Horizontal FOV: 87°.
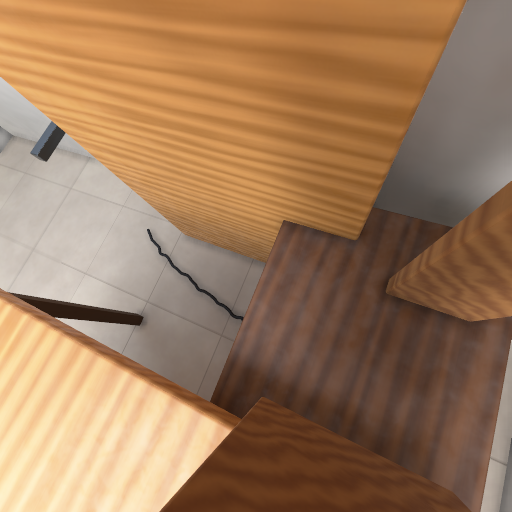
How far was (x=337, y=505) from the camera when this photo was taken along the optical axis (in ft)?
0.743

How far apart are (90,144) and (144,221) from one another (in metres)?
0.834

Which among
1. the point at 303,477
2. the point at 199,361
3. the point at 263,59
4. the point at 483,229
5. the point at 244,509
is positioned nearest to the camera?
the point at 244,509

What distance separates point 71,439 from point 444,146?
3.423 ft

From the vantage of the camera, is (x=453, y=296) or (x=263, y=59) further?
(x=453, y=296)

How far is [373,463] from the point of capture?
363 millimetres

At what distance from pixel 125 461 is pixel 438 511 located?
0.477 metres

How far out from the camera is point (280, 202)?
64.5cm

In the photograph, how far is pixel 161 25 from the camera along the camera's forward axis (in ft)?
1.059

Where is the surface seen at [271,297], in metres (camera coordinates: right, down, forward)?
(0.039, 0.105, 0.679)

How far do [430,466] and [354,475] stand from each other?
0.357 meters

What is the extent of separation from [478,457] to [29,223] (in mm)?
2338

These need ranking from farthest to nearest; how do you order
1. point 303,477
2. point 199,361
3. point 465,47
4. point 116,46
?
point 199,361 > point 465,47 > point 116,46 > point 303,477

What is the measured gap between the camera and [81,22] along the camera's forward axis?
366 mm

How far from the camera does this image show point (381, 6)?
0.225m

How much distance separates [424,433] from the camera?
1.766 ft

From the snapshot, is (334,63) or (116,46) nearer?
(334,63)

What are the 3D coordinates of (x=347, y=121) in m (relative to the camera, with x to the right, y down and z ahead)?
(0.118, -0.174, 0.348)

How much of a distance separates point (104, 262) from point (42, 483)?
1218 mm

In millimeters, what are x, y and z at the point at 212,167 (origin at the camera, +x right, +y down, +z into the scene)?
(-99, -201, 613)

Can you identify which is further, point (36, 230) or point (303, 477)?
point (36, 230)

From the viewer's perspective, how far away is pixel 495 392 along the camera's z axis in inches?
21.12

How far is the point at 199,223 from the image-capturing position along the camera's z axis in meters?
1.133
